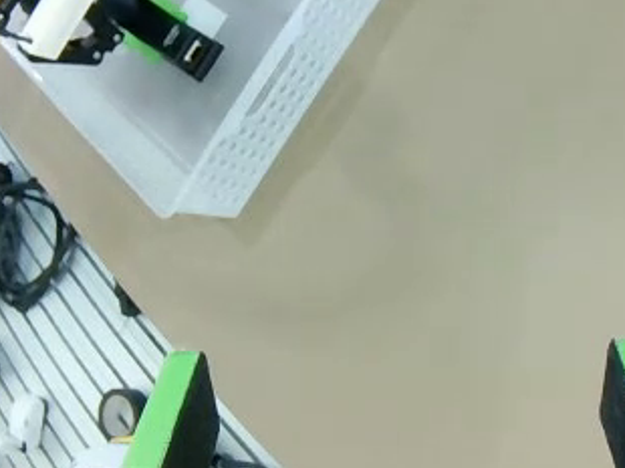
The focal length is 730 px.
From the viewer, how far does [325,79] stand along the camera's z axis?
0.489 meters

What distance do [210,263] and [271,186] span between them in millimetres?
71

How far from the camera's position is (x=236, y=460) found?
639 millimetres

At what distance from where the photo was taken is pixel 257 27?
528 millimetres

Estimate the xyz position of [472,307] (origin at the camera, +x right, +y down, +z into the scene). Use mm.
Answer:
(91, 43, 414)

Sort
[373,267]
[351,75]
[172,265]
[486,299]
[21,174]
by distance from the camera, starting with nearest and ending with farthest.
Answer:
[486,299] → [373,267] → [351,75] → [172,265] → [21,174]

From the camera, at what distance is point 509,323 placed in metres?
0.402

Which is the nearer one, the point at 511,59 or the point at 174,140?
the point at 511,59

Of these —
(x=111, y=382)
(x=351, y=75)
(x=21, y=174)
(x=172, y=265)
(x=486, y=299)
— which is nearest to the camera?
(x=486, y=299)

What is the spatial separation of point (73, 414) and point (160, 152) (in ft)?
1.202

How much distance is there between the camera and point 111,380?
0.738m

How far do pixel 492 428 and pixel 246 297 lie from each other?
188mm

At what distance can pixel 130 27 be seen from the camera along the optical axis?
20.14 inches

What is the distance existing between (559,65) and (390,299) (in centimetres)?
17.4

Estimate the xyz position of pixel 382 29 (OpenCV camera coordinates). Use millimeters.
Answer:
(45, -136, 474)

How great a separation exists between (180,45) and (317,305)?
0.683 ft

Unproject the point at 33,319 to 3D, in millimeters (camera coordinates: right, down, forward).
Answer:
(-329, 105, 819)

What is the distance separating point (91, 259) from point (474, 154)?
490 mm

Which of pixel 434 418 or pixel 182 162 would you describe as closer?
pixel 434 418

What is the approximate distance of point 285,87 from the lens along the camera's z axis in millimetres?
458

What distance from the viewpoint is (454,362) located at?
41.5 cm

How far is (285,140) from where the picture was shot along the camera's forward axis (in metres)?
0.499

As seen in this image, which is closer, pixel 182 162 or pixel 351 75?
pixel 351 75
